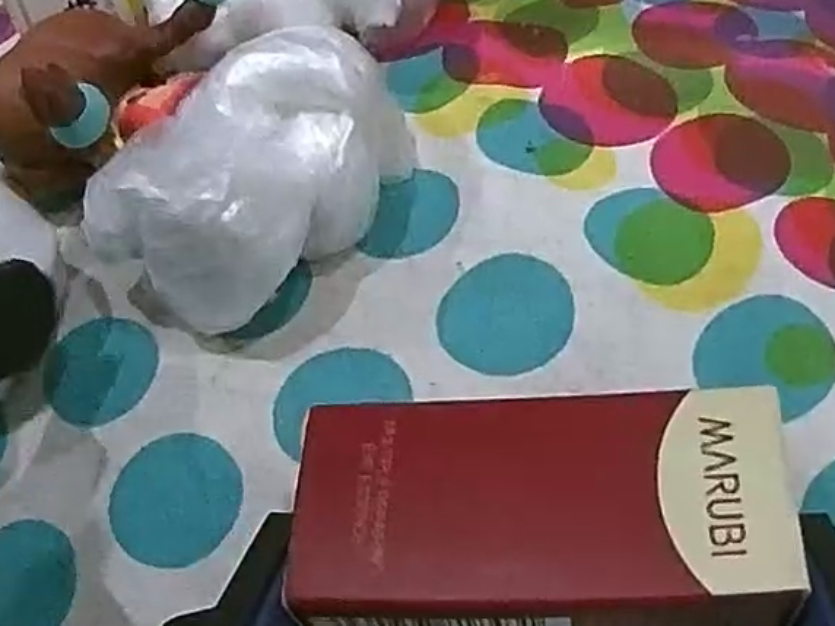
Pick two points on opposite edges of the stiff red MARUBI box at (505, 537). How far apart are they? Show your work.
Physical size ≈ 5.7 cm
Edge pixels: (291, 546), (797, 525)
Size in the image = √((797 − 291)² + (546 − 525)²) = 506 px
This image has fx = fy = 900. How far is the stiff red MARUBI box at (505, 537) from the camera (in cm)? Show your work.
Depth = focal length × physical size / size in the image = 900 × 5.7 / 506 = 10.1 cm
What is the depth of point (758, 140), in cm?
17.7
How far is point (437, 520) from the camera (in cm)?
9.9
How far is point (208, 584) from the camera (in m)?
0.12
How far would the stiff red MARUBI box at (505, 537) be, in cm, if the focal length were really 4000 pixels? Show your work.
Depth = focal length × physical size / size in the image = 4000 × 5.7 / 506 = 45.1 cm
